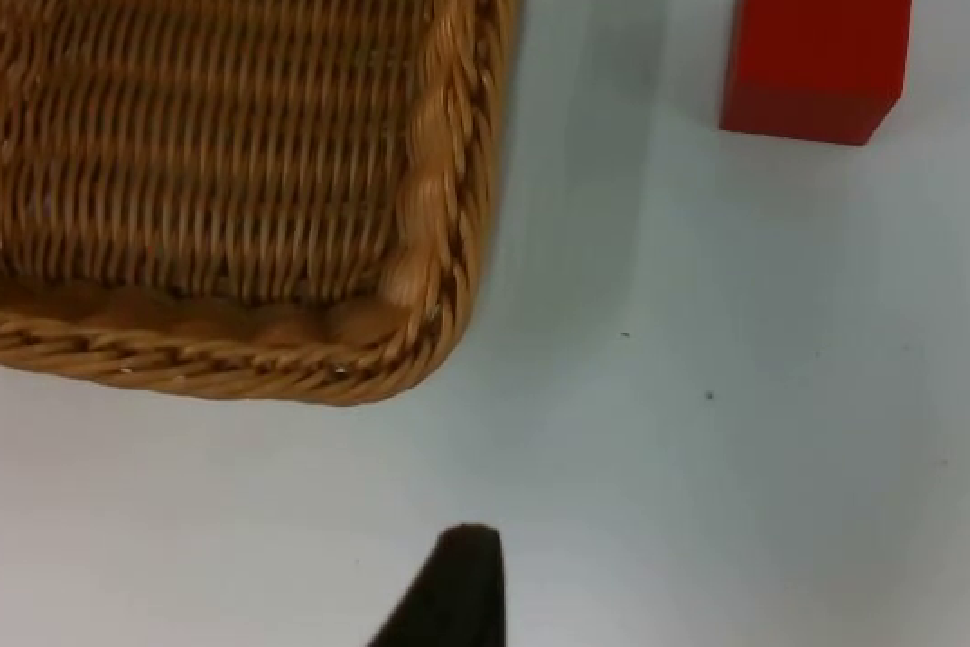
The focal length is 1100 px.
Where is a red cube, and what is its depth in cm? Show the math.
Location: (819, 31)
Edge pixels: (733, 27), (907, 44)
Size in the image = √((907 − 733)² + (44 − 27)²) = 175 px
Real size ≈ 5.1 cm
Depth = focal length × real size / size in the image = 1100 × 5.1 / 175 = 32.1 cm
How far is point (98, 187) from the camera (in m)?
0.376
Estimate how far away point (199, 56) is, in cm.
38.5
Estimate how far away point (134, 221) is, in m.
0.374
